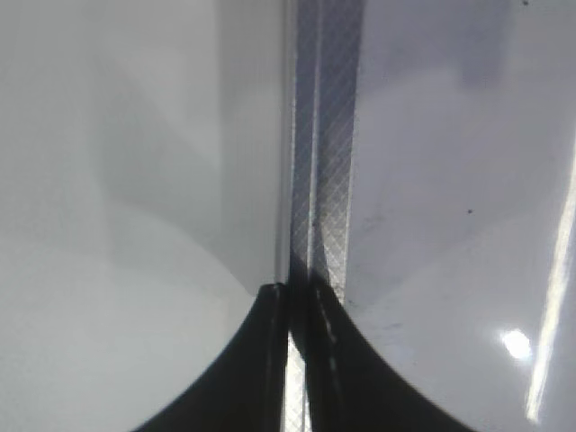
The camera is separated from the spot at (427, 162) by 0.114 meters.
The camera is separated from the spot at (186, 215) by 0.114 meters.
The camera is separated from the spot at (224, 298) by 0.123 meters.
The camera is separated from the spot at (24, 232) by 0.110 meters.
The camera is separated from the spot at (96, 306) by 0.118 meters.
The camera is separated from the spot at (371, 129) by 0.109 meters.
